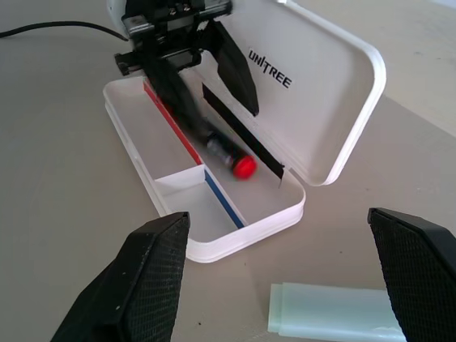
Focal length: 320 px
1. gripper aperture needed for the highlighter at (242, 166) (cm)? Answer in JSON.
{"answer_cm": 1.5}
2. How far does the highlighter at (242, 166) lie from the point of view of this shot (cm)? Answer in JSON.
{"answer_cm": 21.4}
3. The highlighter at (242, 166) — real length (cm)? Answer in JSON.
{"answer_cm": 4.3}
